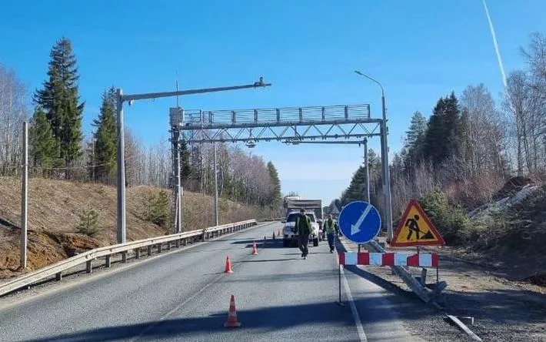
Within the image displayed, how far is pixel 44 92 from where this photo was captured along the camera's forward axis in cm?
5844

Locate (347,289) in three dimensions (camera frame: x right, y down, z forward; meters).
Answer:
(1.83, 2.89, 14.56)

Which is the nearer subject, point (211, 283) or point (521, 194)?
point (211, 283)

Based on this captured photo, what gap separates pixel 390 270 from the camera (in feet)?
63.2

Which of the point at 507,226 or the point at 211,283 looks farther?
the point at 507,226

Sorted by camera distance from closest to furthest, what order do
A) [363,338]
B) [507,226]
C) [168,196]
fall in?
[363,338] → [507,226] → [168,196]

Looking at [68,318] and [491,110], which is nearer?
[68,318]

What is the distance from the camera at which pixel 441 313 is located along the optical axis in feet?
36.4

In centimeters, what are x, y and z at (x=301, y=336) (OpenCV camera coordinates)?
(42, 244, 877)

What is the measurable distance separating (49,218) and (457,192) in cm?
3225

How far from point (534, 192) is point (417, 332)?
21.6m

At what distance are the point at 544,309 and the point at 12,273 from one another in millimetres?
16457

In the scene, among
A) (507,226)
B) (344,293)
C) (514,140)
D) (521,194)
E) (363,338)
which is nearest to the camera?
(363,338)

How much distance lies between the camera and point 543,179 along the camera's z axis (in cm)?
2852

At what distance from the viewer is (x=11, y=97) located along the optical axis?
5338 cm

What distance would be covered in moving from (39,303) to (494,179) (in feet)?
133

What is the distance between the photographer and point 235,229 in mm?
61094

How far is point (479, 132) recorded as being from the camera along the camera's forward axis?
213 ft

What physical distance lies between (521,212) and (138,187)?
151 feet

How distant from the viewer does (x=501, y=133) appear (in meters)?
63.0

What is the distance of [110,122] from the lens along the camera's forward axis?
69.4m

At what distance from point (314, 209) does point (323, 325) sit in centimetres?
3462

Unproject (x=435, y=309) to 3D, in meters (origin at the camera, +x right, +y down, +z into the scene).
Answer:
(3.13, 2.65, 11.45)
